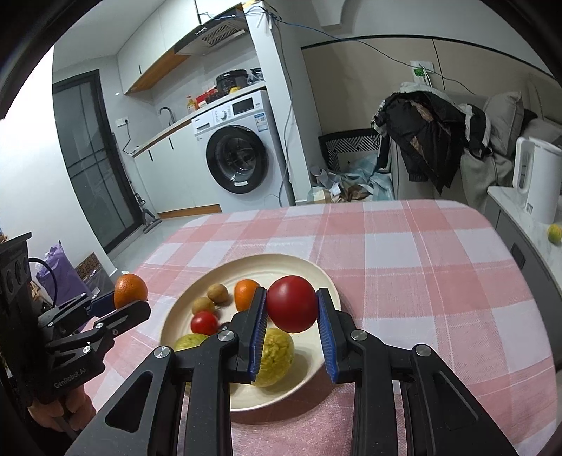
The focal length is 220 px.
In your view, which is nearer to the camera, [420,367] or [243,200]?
[420,367]

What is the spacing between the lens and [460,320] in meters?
0.15

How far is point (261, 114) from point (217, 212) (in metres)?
1.04

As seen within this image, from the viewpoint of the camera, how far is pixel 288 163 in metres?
1.30

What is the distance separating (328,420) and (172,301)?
26.8cm

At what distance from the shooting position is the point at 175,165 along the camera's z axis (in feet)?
5.73

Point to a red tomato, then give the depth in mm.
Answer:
(292,303), 105 mm

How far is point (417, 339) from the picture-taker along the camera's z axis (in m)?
0.15

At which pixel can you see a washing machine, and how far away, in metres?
(239, 154), 1.507 metres

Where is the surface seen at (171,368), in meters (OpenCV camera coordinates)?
(-0.042, 0.044, 0.058)

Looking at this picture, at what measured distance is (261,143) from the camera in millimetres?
1210

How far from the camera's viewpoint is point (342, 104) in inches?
54.98

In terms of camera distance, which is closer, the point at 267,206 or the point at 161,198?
the point at 267,206

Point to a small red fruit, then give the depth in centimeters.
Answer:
[204,323], 19.8 centimeters

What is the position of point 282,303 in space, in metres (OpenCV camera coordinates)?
(-0.004, 0.030, 0.106)

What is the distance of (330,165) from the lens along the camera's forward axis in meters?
1.69

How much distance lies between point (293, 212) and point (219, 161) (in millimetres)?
1219

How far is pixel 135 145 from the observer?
1891 mm

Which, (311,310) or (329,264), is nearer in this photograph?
(311,310)

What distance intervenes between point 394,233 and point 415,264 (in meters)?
0.07
